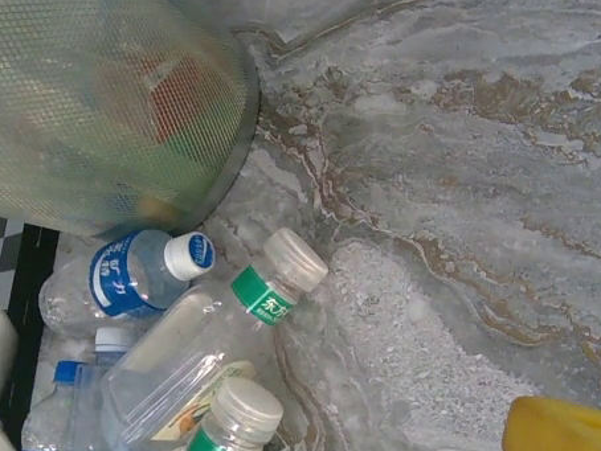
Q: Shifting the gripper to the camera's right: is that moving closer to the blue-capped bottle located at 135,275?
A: no
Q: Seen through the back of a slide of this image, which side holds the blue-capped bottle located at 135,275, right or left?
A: right
